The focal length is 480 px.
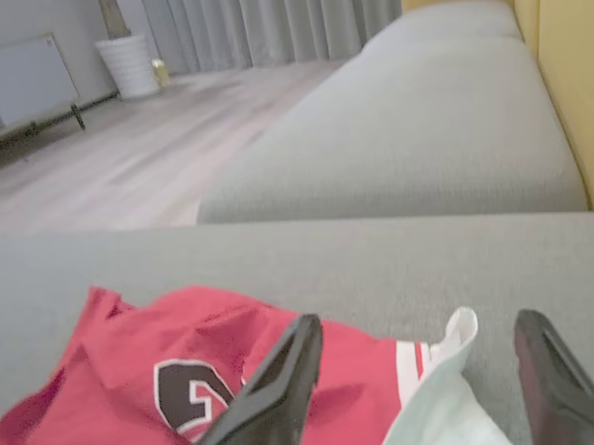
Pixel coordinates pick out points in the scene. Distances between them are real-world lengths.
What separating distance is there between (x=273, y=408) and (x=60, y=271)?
1.614 feet

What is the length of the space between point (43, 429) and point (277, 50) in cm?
402.4

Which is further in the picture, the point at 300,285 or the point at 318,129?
the point at 318,129

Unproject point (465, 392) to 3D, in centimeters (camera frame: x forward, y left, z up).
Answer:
(22.1, -8.2, -8.5)

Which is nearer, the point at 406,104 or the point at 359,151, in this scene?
the point at 359,151

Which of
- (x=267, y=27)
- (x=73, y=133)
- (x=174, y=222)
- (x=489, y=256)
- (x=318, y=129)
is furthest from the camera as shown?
(x=267, y=27)

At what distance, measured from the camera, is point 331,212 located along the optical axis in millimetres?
661

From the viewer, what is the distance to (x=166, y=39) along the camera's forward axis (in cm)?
433.1

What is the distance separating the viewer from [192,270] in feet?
1.48

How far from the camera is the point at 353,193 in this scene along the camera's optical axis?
0.65 metres

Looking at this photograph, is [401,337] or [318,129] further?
[318,129]

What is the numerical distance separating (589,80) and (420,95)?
1.049 ft

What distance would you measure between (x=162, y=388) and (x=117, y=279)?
23.2 centimetres

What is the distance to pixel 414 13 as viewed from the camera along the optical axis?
95.25 inches

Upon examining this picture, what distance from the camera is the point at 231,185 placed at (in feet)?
2.47

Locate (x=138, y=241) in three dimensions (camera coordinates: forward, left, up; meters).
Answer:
(0.559, 0.163, -0.023)

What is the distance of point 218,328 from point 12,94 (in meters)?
2.75

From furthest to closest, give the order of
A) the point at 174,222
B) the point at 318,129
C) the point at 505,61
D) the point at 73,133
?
the point at 73,133
the point at 174,222
the point at 505,61
the point at 318,129

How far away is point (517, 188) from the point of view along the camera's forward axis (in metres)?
0.58

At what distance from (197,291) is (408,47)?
4.227 feet

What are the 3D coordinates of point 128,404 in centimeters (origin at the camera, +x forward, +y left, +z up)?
(28.1, 9.2, -10.2)

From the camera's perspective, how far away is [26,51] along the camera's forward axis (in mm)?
2739

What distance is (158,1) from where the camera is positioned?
13.836ft
